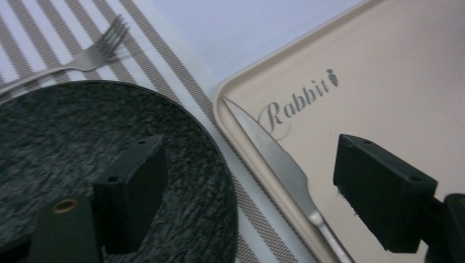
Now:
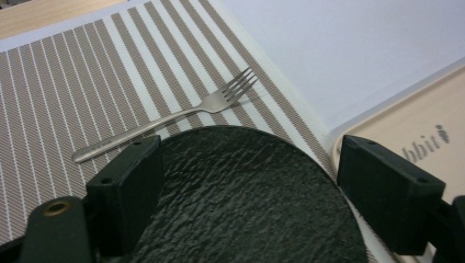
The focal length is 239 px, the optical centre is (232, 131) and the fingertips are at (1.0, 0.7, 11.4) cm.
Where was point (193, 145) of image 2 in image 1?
[48, 104]
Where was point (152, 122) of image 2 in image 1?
[8, 85]
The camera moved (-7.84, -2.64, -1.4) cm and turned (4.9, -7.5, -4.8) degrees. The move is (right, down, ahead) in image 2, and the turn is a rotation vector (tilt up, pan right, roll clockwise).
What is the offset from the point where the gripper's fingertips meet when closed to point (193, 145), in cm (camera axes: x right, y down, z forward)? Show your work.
Same point in image 1: (48, 104)
Lens distortion: small
With the camera's turn undone = (48, 104) rotated by (-4.9, 7.5, 4.8) degrees = (96, 113)
Parallax in x = 96 - 193 = -97 px
Pixels from centre = 96 - 232 = -136 px
Depth = (focal length * move right - pixels from centre * move ahead) / parallax = (239 * (-7.84) - (-136) * (-1.4)) / (-97) = (-1873.76 - 190.4) / (-97) = -2064.16 / (-97) = 21.3 cm
Right of the camera = (x - centre x) * depth / focal length = (193 - 232) * 21.3 / 239 = -3.5 cm
Down from the camera = (y - centre y) * depth / focal length = (145 - 131) * 21.3 / 239 = 1.2 cm
Offset = (right, down, depth) - fingertips = (-3.5, 1.2, 21.3) - (1.0, 0.7, 11.4) = (-4.5, 0.5, 9.9) cm
Would closing now pinch that exact spot? no
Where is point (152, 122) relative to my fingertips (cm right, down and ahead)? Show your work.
Same point in image 1: (8, 85)
Lens distortion: small
With the camera's turn undone = (8, 85) rotated by (-4.9, 7.5, 4.8) degrees = (66, 94)
Parallax in x = 66 - 152 = -86 px
Pixels from centre = 66 - 232 = -166 px
Depth = (focal length * move right - pixels from centre * move ahead) / parallax = (239 * (-7.84) - (-166) * (-1.4)) / (-86) = (-1873.76 - 232.4) / (-86) = -2106.16 / (-86) = 24.5 cm
Right of the camera = (x - centre x) * depth / focal length = (152 - 232) * 24.5 / 239 = -8.2 cm
Down from the camera = (y - centre y) * depth / focal length = (122 - 131) * 24.5 / 239 = -0.9 cm
Offset = (right, down, depth) - fingertips = (-8.2, -0.9, 24.5) - (1.0, 0.7, 11.4) = (-9.2, -1.6, 13.1) cm
Would closing now pinch that exact spot? no
